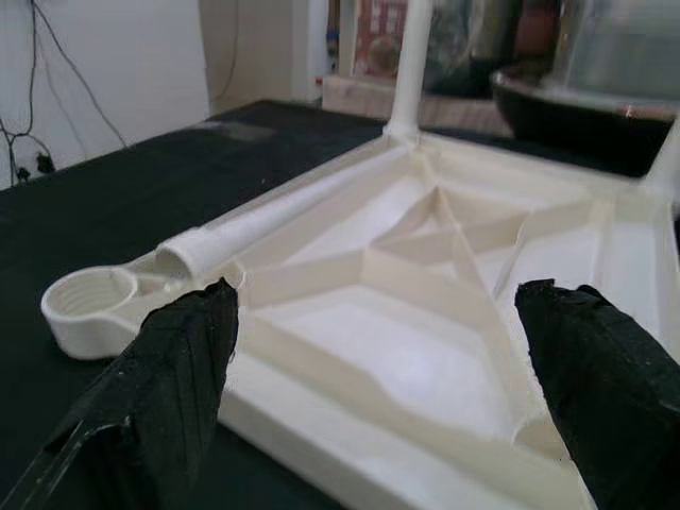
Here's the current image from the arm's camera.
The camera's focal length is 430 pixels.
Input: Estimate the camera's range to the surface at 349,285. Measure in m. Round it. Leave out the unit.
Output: 0.30
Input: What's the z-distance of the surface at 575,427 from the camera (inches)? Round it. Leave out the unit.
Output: 3
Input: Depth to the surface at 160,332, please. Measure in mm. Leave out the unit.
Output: 77
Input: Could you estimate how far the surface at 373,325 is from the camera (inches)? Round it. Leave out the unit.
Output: 11
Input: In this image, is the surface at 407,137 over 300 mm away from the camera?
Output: Yes
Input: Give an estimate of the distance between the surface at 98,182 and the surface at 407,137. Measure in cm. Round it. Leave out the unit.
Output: 38
